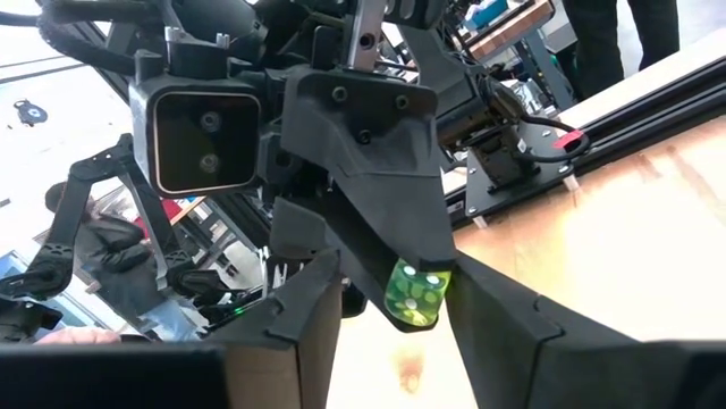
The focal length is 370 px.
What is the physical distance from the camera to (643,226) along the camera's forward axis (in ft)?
0.972

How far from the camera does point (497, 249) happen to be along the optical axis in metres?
0.394

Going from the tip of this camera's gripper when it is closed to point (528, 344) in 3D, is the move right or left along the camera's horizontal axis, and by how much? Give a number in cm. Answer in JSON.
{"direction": "right", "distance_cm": 1.8}

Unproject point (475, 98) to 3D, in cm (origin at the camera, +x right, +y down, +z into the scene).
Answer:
(11.2, -10.2, 36.1)

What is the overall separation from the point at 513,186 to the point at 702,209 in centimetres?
17.4

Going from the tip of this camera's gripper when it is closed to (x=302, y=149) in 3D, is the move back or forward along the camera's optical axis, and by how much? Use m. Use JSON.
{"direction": "forward", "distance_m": 0.019}

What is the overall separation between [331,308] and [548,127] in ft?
1.479

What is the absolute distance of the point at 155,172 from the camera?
13.8cm

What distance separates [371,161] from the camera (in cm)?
11.6

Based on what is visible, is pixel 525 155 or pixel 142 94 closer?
pixel 142 94

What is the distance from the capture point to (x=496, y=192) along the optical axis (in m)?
0.440

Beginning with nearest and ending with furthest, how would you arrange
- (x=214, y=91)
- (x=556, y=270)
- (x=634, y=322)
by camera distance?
(x=214, y=91) < (x=634, y=322) < (x=556, y=270)

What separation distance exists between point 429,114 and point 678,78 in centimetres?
42.1

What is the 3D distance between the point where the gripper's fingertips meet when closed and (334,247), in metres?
0.033

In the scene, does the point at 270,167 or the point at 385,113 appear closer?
the point at 385,113

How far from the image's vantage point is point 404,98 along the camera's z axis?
124 millimetres

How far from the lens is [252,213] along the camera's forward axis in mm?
556

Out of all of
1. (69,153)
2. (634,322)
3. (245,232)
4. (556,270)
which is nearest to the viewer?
(634,322)

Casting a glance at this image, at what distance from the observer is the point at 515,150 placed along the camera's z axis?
414mm

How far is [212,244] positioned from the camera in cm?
393.9

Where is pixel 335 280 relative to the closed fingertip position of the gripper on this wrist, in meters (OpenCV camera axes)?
(-0.017, 0.000, -0.022)

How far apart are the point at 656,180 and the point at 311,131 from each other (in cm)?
34.7

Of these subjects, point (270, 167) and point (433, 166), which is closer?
point (433, 166)

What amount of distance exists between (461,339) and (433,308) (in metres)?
0.010

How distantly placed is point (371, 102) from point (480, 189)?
37.5cm

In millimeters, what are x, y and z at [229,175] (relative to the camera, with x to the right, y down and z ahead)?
(-55, -11, 155)

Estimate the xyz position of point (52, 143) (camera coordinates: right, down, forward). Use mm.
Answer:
(-3061, -584, 3628)
